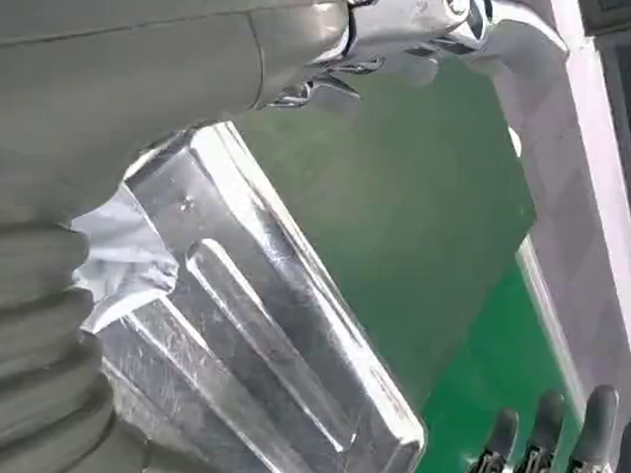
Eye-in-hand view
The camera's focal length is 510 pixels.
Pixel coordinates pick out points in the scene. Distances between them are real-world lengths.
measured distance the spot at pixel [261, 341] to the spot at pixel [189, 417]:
5.9 centimeters
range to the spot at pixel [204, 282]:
29.2 centimeters
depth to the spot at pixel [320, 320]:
33.7 centimeters
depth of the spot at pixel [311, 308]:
33.3 centimeters
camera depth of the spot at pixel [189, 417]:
28.4 centimeters
